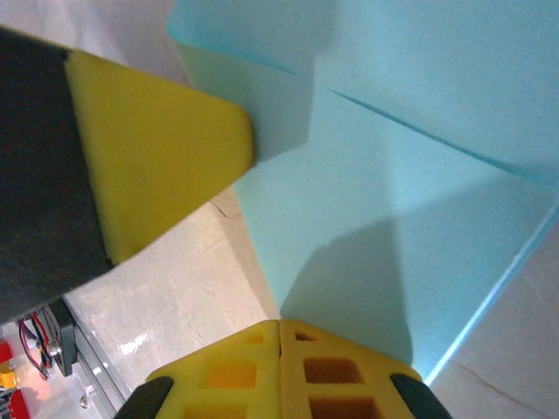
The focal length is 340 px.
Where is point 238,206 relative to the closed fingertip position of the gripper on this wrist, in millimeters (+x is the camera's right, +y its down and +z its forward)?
(-12, -36, 3)

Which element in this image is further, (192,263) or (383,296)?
(192,263)

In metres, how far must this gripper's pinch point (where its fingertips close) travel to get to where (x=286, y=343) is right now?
0.02

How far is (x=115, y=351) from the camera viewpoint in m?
0.20

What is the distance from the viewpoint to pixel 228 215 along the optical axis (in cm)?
10.0

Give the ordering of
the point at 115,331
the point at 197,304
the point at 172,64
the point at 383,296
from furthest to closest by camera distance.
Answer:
the point at 115,331 → the point at 197,304 → the point at 172,64 → the point at 383,296

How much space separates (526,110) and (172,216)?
58mm

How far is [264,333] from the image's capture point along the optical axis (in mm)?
82

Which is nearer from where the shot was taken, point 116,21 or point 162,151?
point 162,151

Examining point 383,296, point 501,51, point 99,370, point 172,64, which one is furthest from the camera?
point 99,370

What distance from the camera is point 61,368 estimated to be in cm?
28.6

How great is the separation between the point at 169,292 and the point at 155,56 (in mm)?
87

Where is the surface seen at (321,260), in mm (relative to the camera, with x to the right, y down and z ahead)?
(10, 11, 78)

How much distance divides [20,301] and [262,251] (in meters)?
0.05

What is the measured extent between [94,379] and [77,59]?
272 millimetres

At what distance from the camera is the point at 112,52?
0.12m

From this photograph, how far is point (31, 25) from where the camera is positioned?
0.578ft

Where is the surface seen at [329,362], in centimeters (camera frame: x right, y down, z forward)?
(1.1, 3.2, 7.1)

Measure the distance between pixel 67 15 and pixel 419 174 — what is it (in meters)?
0.16

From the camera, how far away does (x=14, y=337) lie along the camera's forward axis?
0.56 meters

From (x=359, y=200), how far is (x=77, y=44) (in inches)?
5.66

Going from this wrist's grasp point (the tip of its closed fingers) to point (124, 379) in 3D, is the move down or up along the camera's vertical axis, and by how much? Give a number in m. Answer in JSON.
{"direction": "down", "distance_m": 0.066}

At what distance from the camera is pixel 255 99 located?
0.08m

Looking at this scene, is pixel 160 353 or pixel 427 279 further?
pixel 160 353

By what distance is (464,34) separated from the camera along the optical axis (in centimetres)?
5.1

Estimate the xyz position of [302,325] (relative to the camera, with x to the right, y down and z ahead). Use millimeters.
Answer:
(7, 28, 85)

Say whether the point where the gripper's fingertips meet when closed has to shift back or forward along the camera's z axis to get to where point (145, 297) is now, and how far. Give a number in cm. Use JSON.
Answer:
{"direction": "forward", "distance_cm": 6.1}
